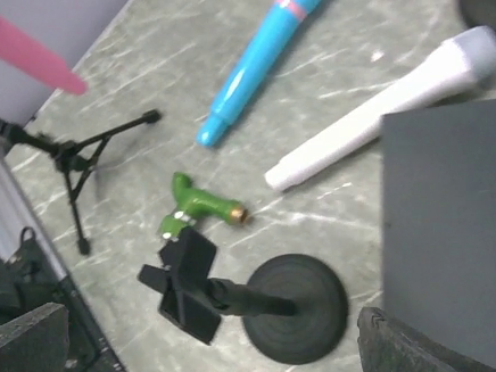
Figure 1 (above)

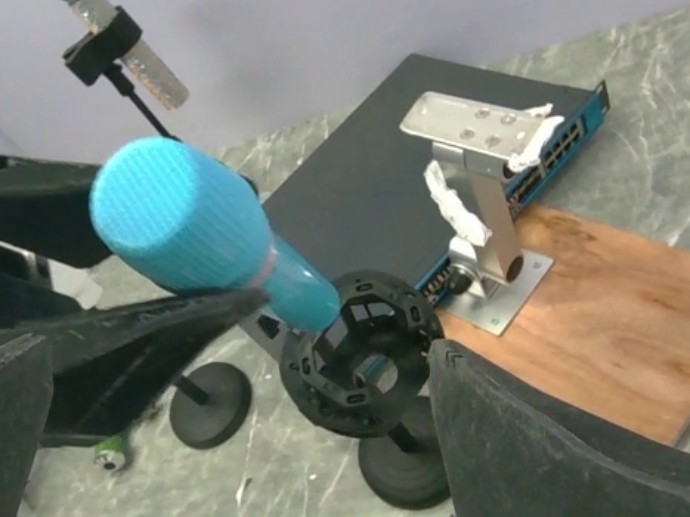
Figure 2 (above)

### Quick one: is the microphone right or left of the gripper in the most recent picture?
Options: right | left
left

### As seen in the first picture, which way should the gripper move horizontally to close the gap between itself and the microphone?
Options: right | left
right

